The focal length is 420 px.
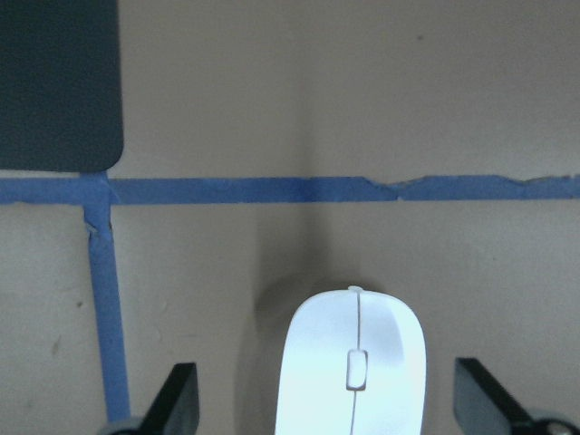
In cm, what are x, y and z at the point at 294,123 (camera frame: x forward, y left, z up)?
(15.5, 0.1, 3.4)

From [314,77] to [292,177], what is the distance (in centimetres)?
3.7

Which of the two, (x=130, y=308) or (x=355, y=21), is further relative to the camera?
(x=130, y=308)

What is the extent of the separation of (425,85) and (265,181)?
6.9 cm

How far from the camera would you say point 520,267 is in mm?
172

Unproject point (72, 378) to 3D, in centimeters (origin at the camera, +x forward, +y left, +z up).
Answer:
(17.4, 9.3, -6.8)

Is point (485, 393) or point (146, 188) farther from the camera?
point (146, 188)

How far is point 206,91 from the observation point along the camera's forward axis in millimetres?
150

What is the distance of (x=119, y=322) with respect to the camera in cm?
16.9

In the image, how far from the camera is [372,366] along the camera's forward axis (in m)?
0.16

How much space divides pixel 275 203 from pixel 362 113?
47 mm

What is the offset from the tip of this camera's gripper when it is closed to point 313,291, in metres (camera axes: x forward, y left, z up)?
(0.011, 0.004, 0.029)

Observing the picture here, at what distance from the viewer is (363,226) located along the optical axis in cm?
16.5

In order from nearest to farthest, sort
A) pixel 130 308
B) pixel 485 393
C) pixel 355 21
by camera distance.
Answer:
1. pixel 485 393
2. pixel 355 21
3. pixel 130 308

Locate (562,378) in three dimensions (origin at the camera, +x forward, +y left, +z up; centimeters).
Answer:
(18.6, -11.9, -7.3)

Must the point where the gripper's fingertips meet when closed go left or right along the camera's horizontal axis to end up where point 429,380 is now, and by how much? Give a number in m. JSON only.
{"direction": "right", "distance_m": 0.047}

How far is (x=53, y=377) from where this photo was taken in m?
0.17

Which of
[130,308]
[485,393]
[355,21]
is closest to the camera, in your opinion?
[485,393]

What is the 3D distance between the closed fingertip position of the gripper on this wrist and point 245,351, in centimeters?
3.5

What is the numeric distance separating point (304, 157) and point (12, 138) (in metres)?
0.11

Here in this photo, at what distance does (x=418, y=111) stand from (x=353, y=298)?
0.07 meters

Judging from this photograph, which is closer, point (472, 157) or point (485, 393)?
point (485, 393)

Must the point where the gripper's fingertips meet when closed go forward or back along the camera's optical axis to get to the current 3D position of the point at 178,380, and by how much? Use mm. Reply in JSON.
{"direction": "back", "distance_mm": 29}

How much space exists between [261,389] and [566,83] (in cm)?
17.2

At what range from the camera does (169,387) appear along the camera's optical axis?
4.97 inches

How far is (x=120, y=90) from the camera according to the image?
0.15m

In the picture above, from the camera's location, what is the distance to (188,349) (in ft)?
0.57
